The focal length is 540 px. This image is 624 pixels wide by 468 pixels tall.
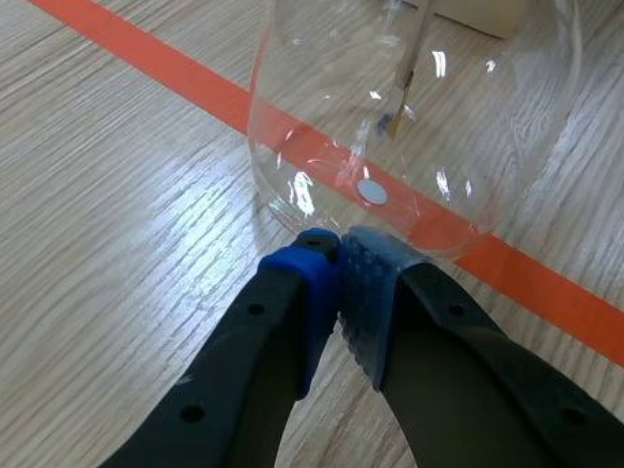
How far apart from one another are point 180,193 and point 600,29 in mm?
229

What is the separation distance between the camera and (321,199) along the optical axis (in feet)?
0.69

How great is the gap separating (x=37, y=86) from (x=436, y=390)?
0.20 metres

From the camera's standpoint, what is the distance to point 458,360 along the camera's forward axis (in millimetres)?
98

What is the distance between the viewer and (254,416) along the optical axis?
0.288 feet

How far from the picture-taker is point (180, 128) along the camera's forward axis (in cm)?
21.1

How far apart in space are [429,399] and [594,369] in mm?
91

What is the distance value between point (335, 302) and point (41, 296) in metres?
0.09

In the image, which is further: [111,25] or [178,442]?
[111,25]

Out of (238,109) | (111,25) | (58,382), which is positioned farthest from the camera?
(111,25)

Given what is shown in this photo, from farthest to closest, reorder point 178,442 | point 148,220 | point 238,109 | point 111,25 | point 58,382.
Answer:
point 111,25 > point 238,109 > point 148,220 > point 58,382 > point 178,442

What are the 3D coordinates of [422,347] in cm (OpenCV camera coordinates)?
(2.3, 2.3, 11.1)

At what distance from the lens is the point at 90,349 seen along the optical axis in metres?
0.16

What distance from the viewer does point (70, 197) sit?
18.9cm

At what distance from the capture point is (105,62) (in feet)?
0.75

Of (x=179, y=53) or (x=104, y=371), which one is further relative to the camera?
(x=179, y=53)

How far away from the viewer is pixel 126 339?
0.16 meters

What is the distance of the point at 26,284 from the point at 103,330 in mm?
31

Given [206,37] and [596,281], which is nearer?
[596,281]

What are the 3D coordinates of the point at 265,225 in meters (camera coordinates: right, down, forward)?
(-0.017, -0.003, 0.192)

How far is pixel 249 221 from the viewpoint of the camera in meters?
0.19

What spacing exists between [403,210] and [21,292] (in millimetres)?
137

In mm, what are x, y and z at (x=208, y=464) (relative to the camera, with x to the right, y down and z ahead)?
(-14, 30, 70)
